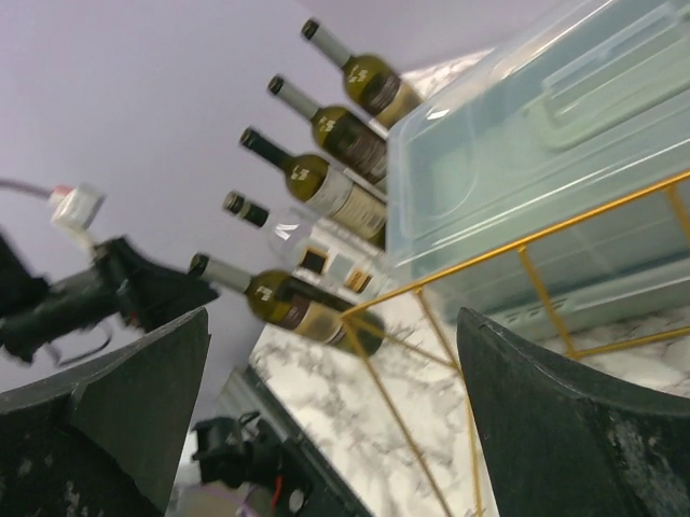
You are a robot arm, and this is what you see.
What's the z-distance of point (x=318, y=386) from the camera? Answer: 69.7 cm
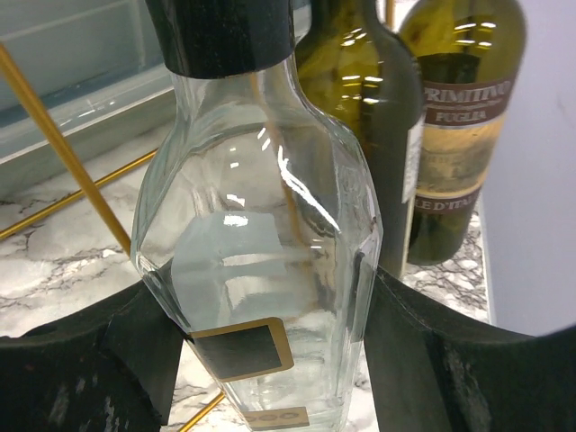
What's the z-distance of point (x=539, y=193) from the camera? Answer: 38.3 cm
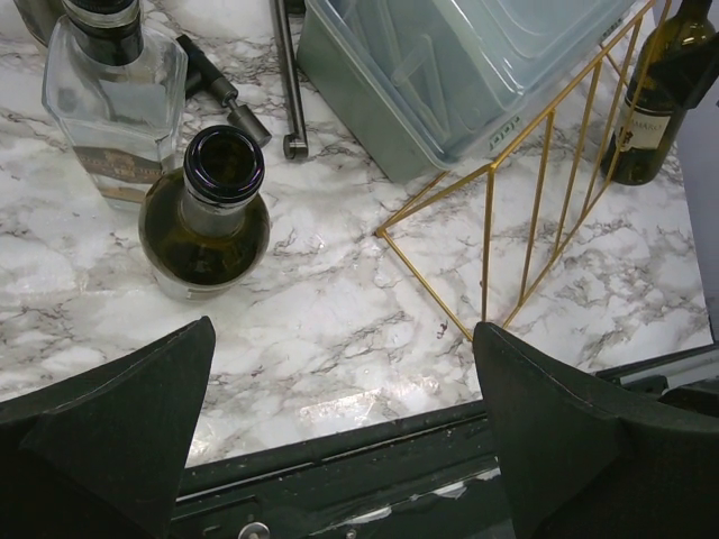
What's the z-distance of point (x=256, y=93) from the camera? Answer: 46.6 cm
